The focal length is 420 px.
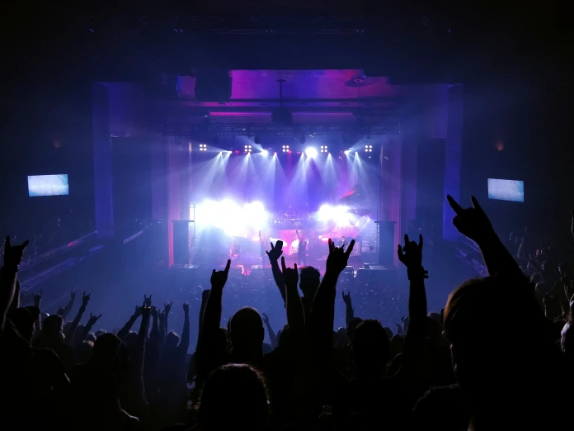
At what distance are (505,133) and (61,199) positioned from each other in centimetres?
1153

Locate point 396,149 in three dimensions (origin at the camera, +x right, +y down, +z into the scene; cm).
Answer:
(437, -262, 1689)

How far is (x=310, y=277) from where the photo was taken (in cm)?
299

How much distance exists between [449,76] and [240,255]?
11047 mm

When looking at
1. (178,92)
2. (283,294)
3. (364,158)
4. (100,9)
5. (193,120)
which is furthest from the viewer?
(364,158)

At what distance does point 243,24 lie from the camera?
780 cm

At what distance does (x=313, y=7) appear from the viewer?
7330mm

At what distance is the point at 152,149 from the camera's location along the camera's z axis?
628 inches

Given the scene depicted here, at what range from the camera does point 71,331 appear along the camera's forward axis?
4080mm

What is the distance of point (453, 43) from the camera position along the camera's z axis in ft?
27.3

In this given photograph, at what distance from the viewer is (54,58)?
949 cm

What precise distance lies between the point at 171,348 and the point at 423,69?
26.3 ft

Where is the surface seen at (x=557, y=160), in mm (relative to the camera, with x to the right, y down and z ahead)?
(5180, -1049, 8078)

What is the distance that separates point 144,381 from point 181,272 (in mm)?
10576

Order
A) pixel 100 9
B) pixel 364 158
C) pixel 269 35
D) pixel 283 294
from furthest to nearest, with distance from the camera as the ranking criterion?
1. pixel 364 158
2. pixel 269 35
3. pixel 100 9
4. pixel 283 294

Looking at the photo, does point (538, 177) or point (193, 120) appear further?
point (193, 120)

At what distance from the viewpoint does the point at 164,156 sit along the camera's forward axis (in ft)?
54.2

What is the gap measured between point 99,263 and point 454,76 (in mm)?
10354

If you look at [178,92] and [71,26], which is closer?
[71,26]

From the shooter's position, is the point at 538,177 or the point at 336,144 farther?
the point at 336,144

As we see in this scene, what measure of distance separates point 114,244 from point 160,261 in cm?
316

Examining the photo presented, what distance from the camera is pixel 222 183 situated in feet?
78.0

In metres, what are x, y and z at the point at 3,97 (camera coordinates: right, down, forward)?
(-6.46, -2.70, 9.60)
